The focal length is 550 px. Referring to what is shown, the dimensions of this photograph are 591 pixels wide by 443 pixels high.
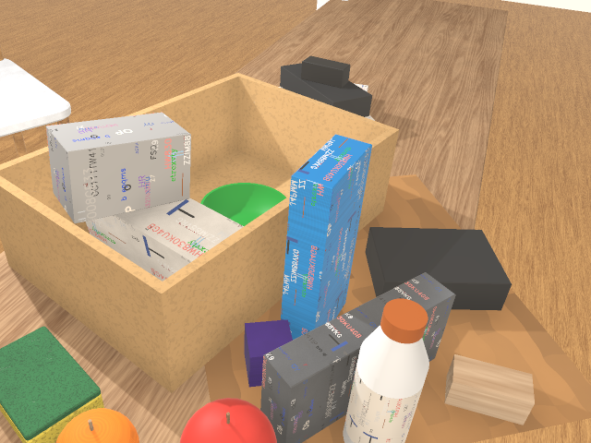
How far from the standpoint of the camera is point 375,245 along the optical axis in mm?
608

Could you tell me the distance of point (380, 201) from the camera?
2.341 feet

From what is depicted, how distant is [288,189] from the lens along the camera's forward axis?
2.479 ft

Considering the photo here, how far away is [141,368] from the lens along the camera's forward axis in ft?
1.624

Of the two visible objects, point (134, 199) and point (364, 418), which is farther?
point (134, 199)

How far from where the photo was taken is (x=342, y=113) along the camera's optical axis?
69.2 cm

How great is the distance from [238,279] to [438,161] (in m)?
0.476

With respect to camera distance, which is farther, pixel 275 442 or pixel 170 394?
pixel 170 394

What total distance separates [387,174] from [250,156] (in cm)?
22.9

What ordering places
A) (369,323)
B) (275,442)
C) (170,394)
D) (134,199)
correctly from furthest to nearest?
(134,199) → (170,394) → (369,323) → (275,442)

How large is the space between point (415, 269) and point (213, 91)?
0.366m

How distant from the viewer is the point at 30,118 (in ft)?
4.018

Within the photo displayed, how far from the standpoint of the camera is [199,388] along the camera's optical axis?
1.592ft

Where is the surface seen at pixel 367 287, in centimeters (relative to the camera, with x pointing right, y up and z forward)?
(7.9, -7.3, 60.9)

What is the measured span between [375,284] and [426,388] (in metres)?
0.132

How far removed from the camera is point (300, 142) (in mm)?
756

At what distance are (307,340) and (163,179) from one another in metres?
0.234

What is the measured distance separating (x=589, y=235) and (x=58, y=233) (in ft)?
5.784

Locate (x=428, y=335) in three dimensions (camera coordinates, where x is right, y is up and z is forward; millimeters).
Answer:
(120, -102, 494)

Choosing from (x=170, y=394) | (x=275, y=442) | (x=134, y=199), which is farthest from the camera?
(x=134, y=199)

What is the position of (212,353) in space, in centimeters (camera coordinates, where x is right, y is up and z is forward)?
(-7.8, -12.4, 51.0)

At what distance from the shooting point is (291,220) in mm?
446
